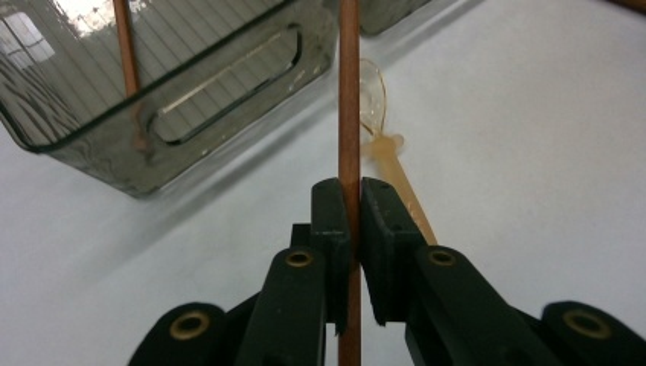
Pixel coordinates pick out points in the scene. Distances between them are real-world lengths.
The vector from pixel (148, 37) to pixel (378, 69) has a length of 15.3 cm.
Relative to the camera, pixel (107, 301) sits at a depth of 16.9 cm.
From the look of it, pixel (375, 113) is 21.2 cm from the camera.
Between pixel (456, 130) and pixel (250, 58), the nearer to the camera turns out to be pixel (250, 58).
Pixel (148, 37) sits 21.6 cm from the camera.
